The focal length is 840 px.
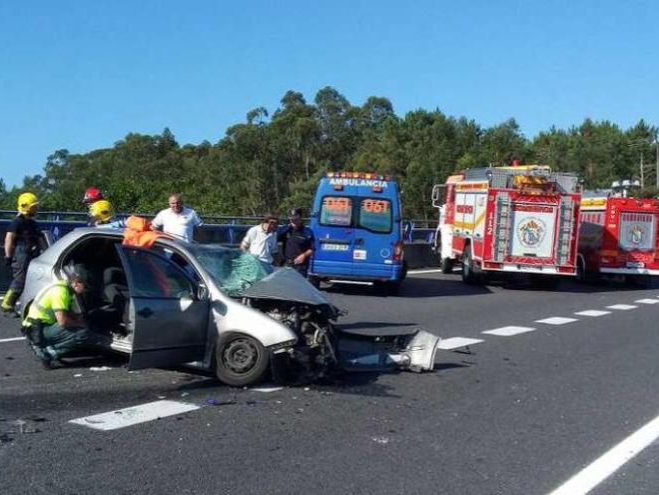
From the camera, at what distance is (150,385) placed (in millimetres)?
7753

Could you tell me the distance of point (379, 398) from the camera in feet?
24.7

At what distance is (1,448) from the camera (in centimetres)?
566

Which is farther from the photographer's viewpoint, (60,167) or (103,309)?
(60,167)

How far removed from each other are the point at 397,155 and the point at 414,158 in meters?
1.28

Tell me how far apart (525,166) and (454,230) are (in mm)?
3157

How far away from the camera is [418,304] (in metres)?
15.8

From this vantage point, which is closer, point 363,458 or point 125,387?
point 363,458

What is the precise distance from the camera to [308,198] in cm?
5242

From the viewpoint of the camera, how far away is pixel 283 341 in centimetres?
748

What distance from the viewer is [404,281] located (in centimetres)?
2101

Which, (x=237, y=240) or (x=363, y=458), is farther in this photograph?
(x=237, y=240)

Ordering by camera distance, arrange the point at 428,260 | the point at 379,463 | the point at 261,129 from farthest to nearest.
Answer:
1. the point at 261,129
2. the point at 428,260
3. the point at 379,463

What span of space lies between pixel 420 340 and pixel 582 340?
411 centimetres

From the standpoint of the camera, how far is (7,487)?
489cm

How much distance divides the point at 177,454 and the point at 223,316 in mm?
2084

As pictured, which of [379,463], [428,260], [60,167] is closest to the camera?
[379,463]

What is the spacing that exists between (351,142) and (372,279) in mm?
47643

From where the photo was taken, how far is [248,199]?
195 ft

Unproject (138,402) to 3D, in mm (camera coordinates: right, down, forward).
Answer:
(-1609, 1303, 7087)

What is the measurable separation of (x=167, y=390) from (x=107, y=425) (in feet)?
4.15

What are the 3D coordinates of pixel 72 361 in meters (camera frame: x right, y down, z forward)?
(-2.64, 1.17, 8.67)

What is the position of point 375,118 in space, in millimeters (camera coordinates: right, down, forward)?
(3752, -10402, 67492)
